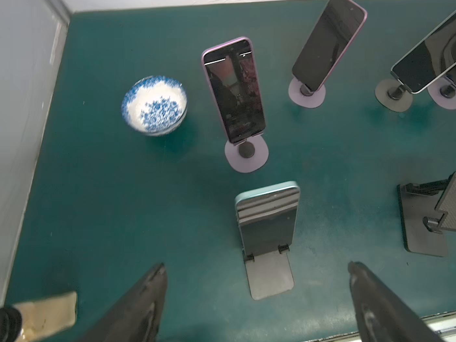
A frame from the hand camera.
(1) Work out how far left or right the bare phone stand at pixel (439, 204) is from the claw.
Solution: 26.7 centimetres right
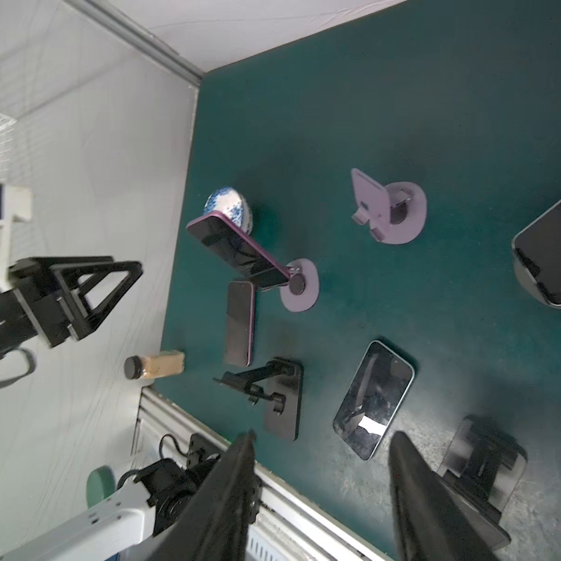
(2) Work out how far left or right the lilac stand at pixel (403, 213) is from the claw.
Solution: 11.9 centimetres right
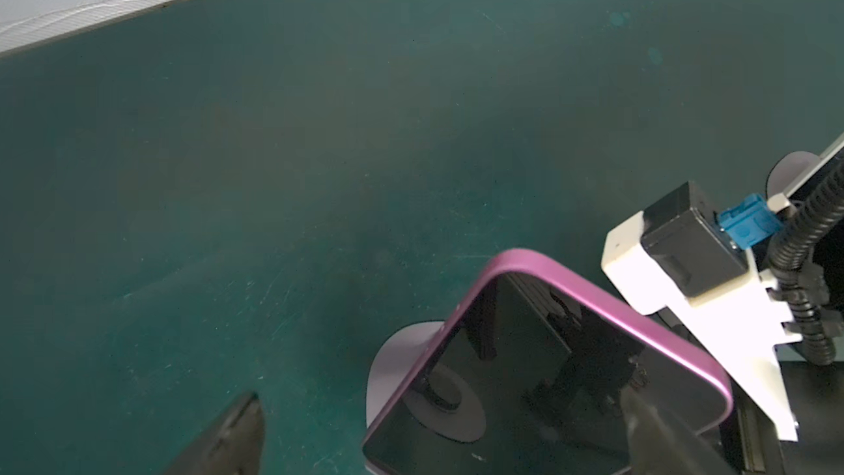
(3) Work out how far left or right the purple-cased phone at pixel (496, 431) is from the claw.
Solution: 1.7 centimetres right
